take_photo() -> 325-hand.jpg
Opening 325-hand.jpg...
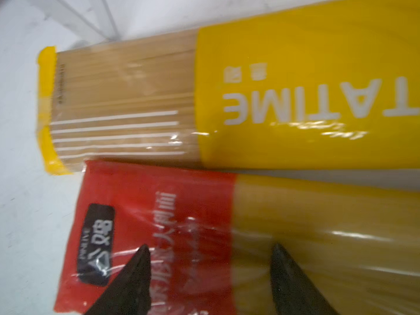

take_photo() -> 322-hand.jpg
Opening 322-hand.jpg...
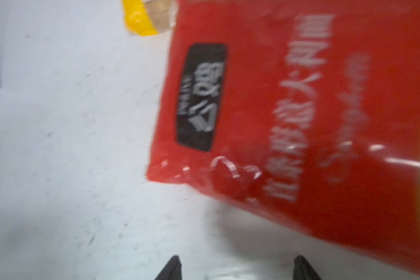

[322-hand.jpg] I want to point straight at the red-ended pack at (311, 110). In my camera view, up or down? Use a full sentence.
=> To be aimed dead at the red-ended pack at (311, 110), I should move in my camera view up.
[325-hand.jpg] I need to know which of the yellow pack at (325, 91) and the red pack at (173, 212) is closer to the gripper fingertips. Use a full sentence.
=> The hand is nearer to either the yellow pack at (325, 91) or the red pack at (173, 212), and that one is the red pack.
